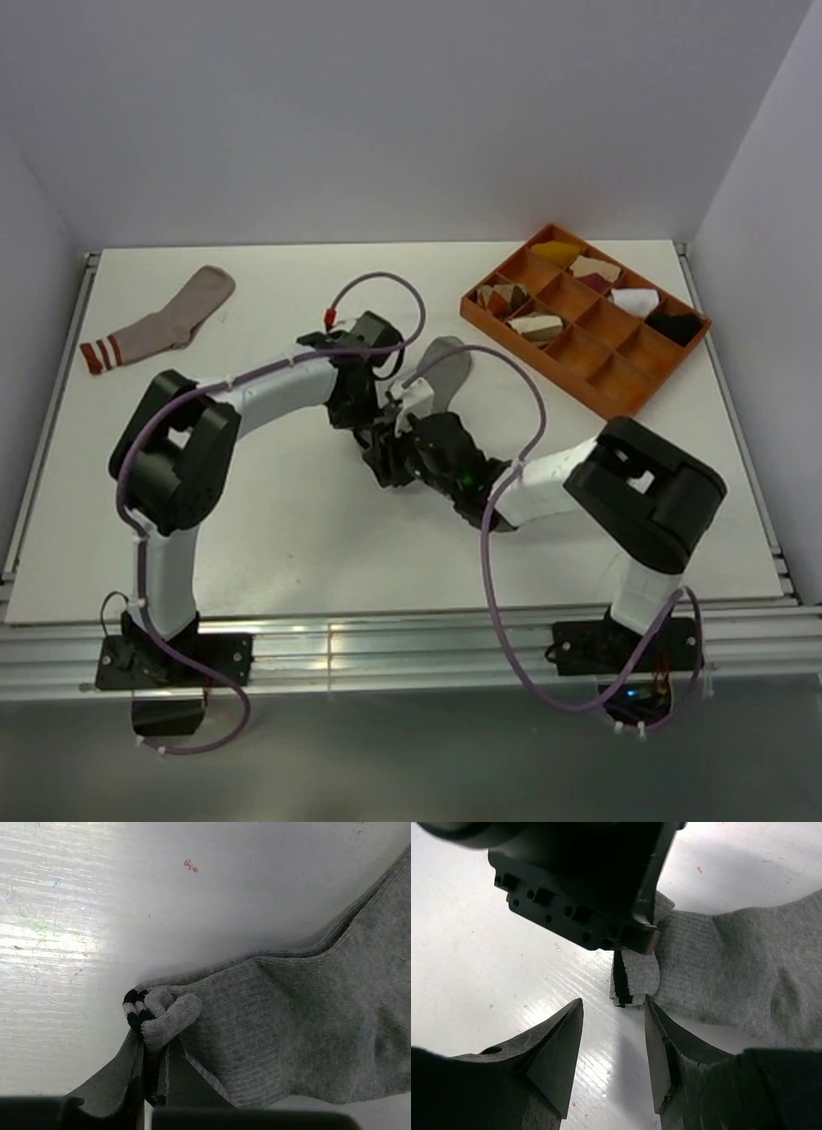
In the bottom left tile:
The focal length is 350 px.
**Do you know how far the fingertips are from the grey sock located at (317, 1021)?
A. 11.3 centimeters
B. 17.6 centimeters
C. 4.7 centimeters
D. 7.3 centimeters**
D

